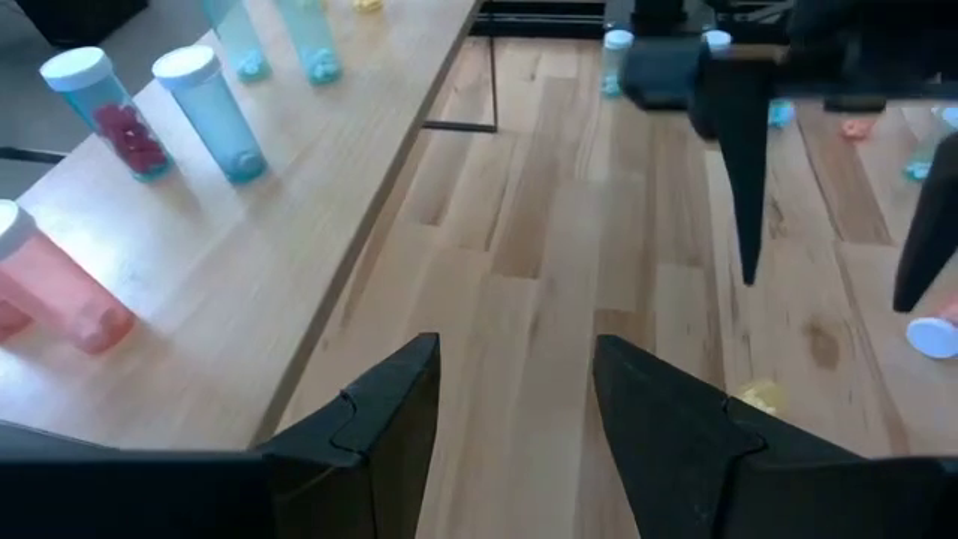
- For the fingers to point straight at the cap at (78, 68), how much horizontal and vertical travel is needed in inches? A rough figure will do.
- Left 8 inches; up 3 inches.
